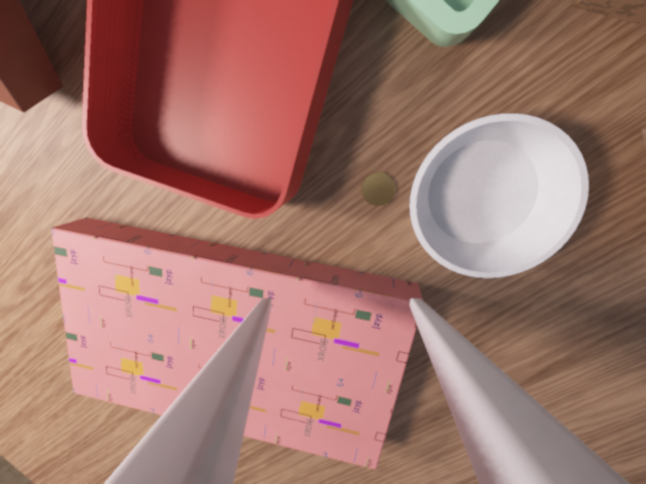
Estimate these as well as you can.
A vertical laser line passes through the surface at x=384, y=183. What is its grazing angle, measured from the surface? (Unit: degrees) 90 deg
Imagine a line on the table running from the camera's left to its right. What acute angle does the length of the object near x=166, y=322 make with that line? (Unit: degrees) 9 deg
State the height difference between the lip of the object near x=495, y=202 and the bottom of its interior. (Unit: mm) 21 mm
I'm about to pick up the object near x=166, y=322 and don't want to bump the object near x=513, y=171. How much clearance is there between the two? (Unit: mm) 24 mm
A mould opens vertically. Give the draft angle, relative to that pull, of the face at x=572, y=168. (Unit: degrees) 15 deg
